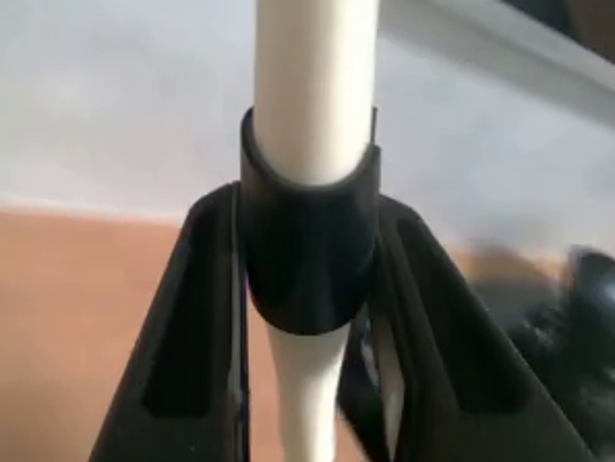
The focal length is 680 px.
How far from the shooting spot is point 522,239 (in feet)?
4.251

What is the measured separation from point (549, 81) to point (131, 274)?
0.628 m

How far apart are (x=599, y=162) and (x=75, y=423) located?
1.024 metres

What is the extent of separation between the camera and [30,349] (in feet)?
1.779

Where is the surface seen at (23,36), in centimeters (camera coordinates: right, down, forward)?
(-23.1, -15.8, 53.4)

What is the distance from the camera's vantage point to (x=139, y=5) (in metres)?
0.566

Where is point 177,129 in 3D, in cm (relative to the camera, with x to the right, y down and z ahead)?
(-13.7, -10.5, 69.6)

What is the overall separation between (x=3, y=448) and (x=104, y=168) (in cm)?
31.2

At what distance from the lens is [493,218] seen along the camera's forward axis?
46.78 inches

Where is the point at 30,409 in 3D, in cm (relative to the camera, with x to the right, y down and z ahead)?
(-21.6, 13.8, 50.4)

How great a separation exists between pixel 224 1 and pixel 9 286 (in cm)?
31.9

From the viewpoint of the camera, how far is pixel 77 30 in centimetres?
55.5

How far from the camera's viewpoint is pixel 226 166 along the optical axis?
2.540 feet

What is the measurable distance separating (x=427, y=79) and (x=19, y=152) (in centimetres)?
46.4

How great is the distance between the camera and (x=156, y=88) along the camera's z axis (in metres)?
0.641

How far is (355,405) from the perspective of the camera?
2.235ft

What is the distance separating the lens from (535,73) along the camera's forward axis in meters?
0.931
